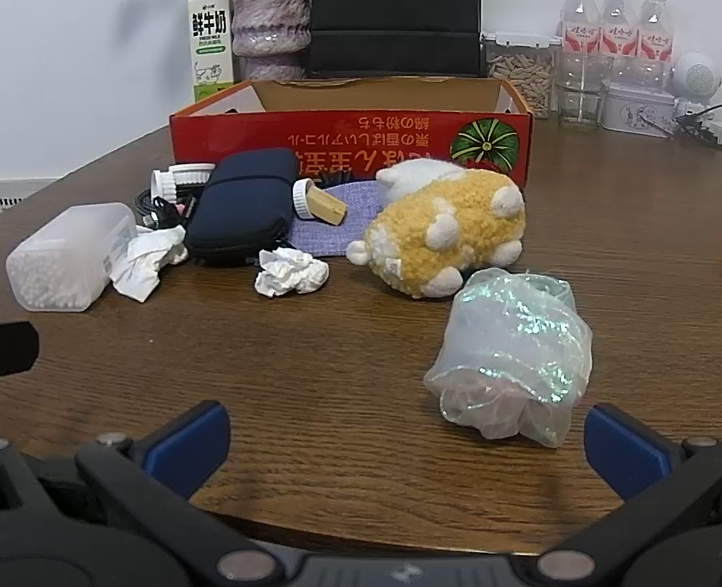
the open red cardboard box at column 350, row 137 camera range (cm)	45.6
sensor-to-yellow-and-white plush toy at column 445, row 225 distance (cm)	28.3
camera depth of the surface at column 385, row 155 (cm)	46.1
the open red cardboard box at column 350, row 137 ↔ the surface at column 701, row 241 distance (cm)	30.8
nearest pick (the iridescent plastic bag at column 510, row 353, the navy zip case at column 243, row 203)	iridescent plastic bag
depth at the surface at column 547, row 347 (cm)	18.4
